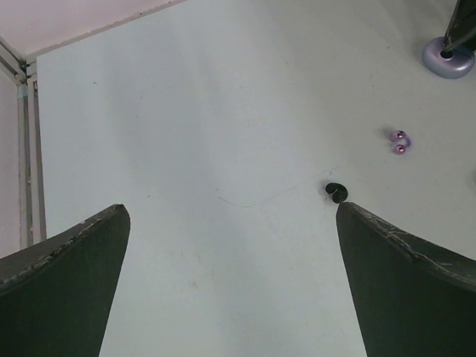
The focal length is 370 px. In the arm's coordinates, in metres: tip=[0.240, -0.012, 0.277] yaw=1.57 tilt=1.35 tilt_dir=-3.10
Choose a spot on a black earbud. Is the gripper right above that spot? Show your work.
Black earbud: at (335, 191)
Going straight down, the gripper lands at: (281, 300)
Gap right in the image ≈ 0.070 m
Gap up in the image ≈ 0.116 m
Image right, in the arm's axes = (cos(yaw), sin(yaw)) = (cos(1.57), sin(1.57)) = (0.001, 1.000)
Image up, in the arm's axes = (-sin(yaw), cos(yaw)) = (-1.000, 0.001)
Move = gap right · image right + gap up · image up = 0.070 · (0.001, 1.000) + 0.116 · (-1.000, 0.001) = (-0.116, 0.070) m
New position = tip + move = (0.240, -0.012) + (-0.116, 0.070) = (0.124, 0.058) m
Length of the move = √((-0.116)² + 0.070²) = 0.135 m
Lined up (within 0.02 m)? 0.135 ≥ 0.02, so no
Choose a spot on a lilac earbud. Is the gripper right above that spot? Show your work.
Lilac earbud: at (399, 141)
Going straight down, the gripper lands at: (281, 300)
Gap right in the image ≈ 0.155 m
Gap up in the image ≈ 0.177 m
Image right, in the arm's axes = (cos(yaw), sin(yaw)) = (cos(1.57), sin(1.57)) = (0.001, 1.000)
Image up, in the arm's axes = (-sin(yaw), cos(yaw)) = (-1.000, 0.001)
Move = gap right · image right + gap up · image up = 0.155 · (0.001, 1.000) + 0.177 · (-1.000, 0.001) = (-0.177, 0.155) m
New position = tip + move = (0.240, -0.012) + (-0.177, 0.155) = (0.063, 0.143) m
Length of the move = √((-0.177)² + 0.155²) = 0.235 m
Lined up (within 0.02 m)? 0.235 ≥ 0.02, so no
